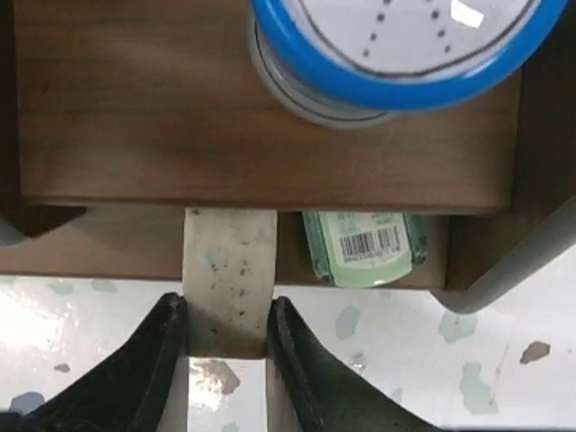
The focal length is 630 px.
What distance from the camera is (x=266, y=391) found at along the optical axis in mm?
89

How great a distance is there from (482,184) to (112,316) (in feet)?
0.444

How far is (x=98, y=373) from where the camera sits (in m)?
0.092

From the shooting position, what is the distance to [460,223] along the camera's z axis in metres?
0.148

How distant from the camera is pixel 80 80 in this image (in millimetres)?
114

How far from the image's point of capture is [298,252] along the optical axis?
0.159 m

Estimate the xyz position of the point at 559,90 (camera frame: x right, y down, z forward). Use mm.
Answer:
(41, -19, 99)

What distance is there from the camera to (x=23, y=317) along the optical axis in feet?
0.679

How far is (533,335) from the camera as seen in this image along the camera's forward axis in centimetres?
20.9

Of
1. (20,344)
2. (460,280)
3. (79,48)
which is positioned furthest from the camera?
(20,344)

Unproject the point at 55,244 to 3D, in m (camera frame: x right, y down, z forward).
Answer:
(-0.061, 0.007, 0.160)

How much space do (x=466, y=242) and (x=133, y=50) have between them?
0.270ft

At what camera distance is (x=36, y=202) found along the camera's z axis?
0.389 ft

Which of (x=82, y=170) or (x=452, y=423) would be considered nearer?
(x=82, y=170)

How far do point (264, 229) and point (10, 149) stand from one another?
56mm

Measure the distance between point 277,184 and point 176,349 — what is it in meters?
0.036

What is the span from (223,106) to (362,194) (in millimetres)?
30

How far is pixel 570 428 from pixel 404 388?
0.061 meters

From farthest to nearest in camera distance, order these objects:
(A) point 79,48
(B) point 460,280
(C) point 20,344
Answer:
(C) point 20,344, (B) point 460,280, (A) point 79,48

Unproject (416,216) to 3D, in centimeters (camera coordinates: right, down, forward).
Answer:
(3.0, 0.0, 14.9)

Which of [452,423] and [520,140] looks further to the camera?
[452,423]

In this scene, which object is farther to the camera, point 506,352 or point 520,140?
point 506,352

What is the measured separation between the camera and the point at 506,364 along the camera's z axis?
0.689 ft
